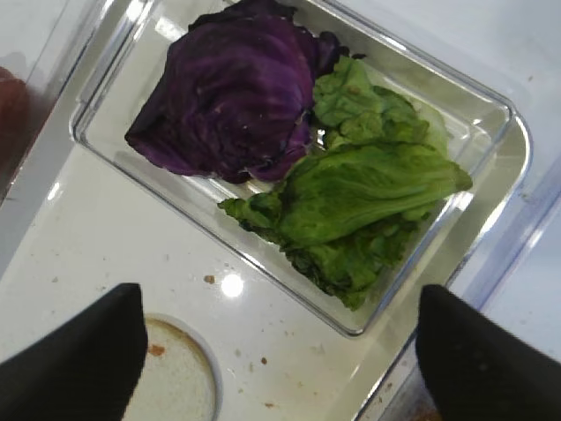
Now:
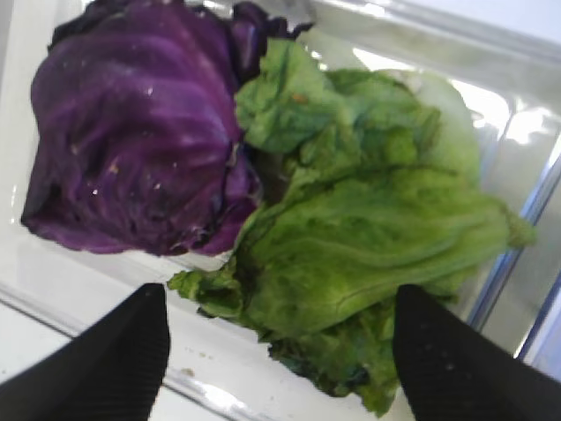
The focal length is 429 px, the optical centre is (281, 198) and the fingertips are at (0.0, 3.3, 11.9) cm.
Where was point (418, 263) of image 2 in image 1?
[402, 198]
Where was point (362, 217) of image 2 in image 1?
[374, 168]
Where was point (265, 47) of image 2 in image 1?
[338, 58]
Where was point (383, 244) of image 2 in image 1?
[384, 183]
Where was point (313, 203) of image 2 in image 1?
[346, 155]
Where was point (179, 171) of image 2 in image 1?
[262, 120]
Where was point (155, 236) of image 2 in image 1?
[234, 159]
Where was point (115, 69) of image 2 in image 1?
[244, 47]
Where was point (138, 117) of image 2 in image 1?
[249, 80]
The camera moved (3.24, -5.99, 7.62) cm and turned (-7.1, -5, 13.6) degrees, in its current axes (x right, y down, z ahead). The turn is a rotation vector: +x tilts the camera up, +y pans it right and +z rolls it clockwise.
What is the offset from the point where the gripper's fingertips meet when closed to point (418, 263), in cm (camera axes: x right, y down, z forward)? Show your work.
Same point in image 1: (402, 198)
Lens distortion: small
Without the rotation = (402, 198) rotated by (7.1, 5, -13.6) degrees = (435, 110)
Shift in y = 110 - 263 = -153 px
Pixels from centre = 110 - 198 = -88 px
Depth = (focal length * move down - pixels from centre * move ahead) / shift = (429 * (-5.99) - (-88) * 7.62) / (-153) = (-2569.71 - (-670.56)) / (-153) = -1899.15 / (-153) = 12.4 cm
Right of the camera = (x - centre x) * depth / focal length = (418 - 281) * 12.4 / 429 = 4.0 cm
Down from the camera = (y - centre y) * depth / focal length = (263 - 198) * 12.4 / 429 = 1.9 cm
From the fingertips = (right, down, depth) - fingertips = (4.0, 1.9, 12.4) - (0.0, 3.3, 11.9) = (4.0, -1.4, 0.5) cm
If I closed now, would that point be between the fingertips? maybe
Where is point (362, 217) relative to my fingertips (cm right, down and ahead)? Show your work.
Same point in image 1: (374, 168)
Lens distortion: small
Without the rotation = (374, 168) rotated by (7.1, 5, -13.6) degrees = (399, 86)
Shift in y = 86 - 217 = -131 px
Pixels from centre = 86 - 198 = -112 px
Depth = (focal length * move down - pixels from centre * move ahead) / shift = (429 * (-5.99) - (-112) * 7.62) / (-131) = (-2569.71 - (-853.44)) / (-131) = -1716.27 / (-131) = 13.1 cm
Right of the camera = (x - centre x) * depth / focal length = (362 - 281) * 13.1 / 429 = 2.5 cm
Down from the camera = (y - centre y) * depth / focal length = (217 - 198) * 13.1 / 429 = 0.6 cm
From the fingertips = (right, down, depth) - fingertips = (2.5, 0.6, 13.1) - (0.0, 3.3, 11.9) = (2.5, -2.7, 1.2) cm
If I closed now, would that point be between the fingertips? no
